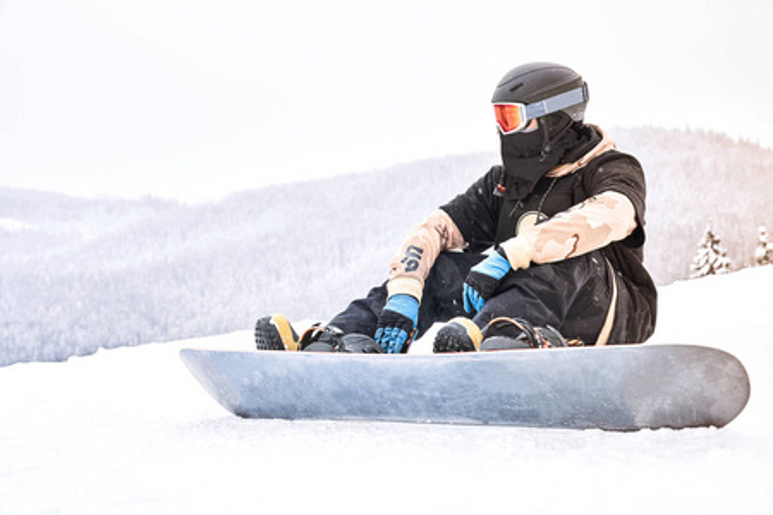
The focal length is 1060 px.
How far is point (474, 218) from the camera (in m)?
3.386
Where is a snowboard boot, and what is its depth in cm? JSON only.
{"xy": [519, 335], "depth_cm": 265.8}
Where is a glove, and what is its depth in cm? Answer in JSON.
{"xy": [483, 280], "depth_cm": 283.1}
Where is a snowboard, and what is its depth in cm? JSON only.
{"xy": [485, 387], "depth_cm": 254.1}
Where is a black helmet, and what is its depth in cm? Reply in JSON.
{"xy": [541, 86], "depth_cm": 308.5}
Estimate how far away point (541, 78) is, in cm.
309.2
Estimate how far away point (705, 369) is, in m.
2.322
